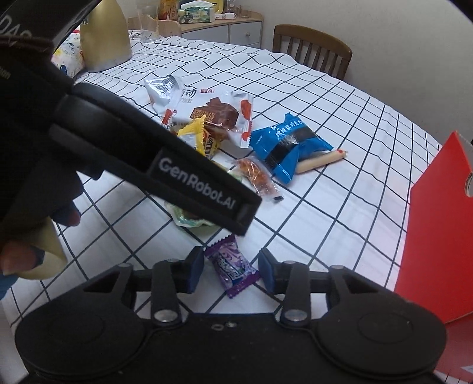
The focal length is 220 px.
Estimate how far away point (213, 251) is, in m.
0.153
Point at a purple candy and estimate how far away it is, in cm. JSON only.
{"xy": [232, 265], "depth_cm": 14.8}
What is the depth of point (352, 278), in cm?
7.6
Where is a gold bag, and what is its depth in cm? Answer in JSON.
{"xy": [104, 41], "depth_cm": 36.3}
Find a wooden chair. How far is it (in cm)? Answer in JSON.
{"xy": [311, 47], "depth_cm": 81.8}
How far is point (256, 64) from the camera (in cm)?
39.9
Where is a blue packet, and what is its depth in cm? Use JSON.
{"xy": [288, 144], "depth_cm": 19.4}
